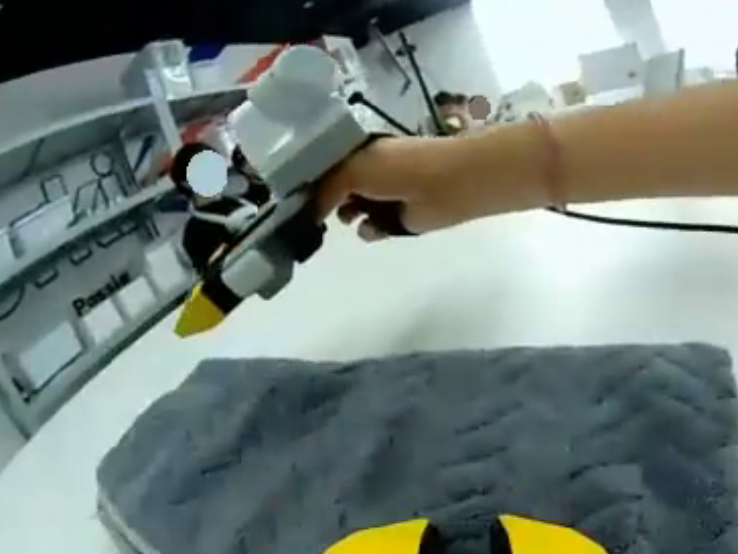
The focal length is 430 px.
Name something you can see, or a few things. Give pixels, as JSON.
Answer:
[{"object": "grey towel", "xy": [473, 435]}]

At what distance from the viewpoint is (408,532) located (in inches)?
3.76

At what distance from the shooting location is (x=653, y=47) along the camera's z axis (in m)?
4.102

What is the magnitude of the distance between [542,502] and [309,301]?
0.428m

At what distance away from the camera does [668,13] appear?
3.805 metres

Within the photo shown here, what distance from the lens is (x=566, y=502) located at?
108mm

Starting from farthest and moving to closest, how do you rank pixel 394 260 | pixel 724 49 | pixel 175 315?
1. pixel 724 49
2. pixel 175 315
3. pixel 394 260

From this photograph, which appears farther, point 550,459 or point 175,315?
point 175,315

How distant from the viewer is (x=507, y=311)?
0.927 feet

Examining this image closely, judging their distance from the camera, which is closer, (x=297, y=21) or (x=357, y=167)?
(x=357, y=167)

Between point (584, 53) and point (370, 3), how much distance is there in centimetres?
269.3

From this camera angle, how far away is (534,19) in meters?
4.689

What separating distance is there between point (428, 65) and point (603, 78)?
2381 mm

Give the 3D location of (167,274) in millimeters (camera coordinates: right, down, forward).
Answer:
(-1223, -46, 2400)

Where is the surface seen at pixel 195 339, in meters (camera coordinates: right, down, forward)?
(-0.273, 0.088, 0.629)

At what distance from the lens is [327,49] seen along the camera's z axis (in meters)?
4.584

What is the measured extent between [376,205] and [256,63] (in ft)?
15.192

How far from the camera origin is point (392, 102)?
18.026 ft
